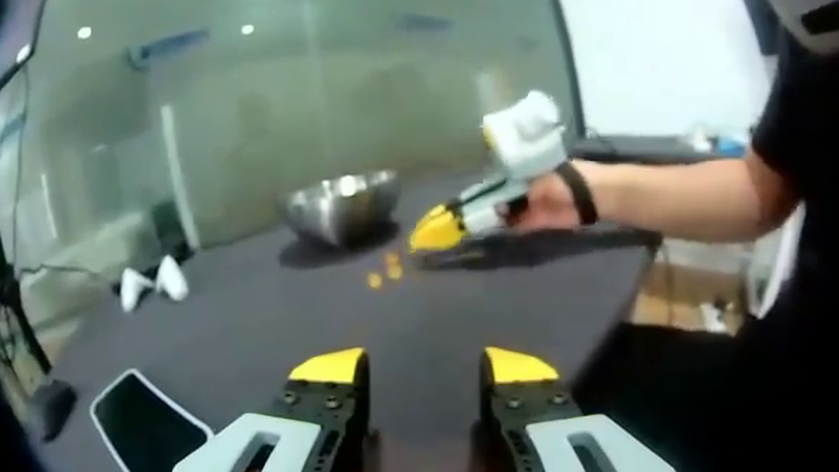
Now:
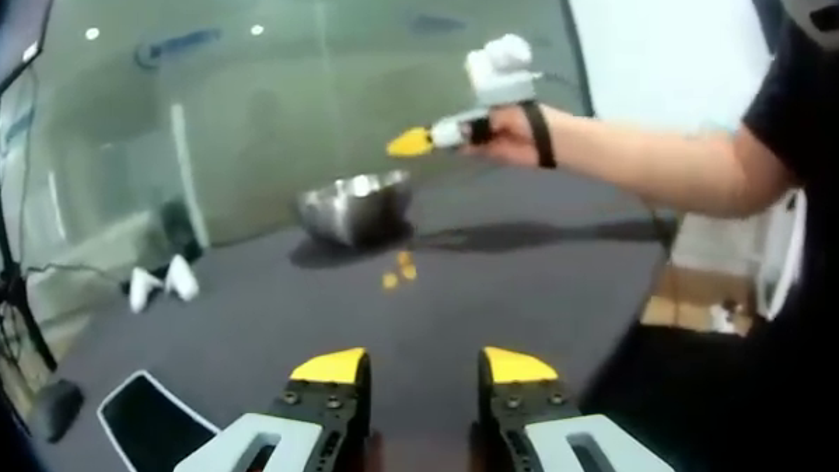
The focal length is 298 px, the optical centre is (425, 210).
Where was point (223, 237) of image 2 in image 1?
[213, 238]
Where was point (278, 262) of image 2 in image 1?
[266, 263]
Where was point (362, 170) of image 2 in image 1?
[349, 170]
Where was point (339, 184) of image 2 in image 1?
[326, 184]
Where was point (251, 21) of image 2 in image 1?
[241, 21]
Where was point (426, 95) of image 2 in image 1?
[415, 96]
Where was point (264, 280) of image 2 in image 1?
[253, 281]
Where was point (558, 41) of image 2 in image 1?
[547, 41]
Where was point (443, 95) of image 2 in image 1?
[432, 96]
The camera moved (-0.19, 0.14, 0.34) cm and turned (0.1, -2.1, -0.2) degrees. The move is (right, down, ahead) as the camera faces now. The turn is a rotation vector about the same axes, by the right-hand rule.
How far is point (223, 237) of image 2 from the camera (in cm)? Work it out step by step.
Same point in image 1: (213, 238)
Lens distortion: too large to triangulate
Estimated depth ≈ 62.9 cm
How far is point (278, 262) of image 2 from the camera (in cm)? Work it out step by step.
Same point in image 1: (266, 263)
Lens distortion: too large to triangulate
Estimated depth ≈ 43.2 cm
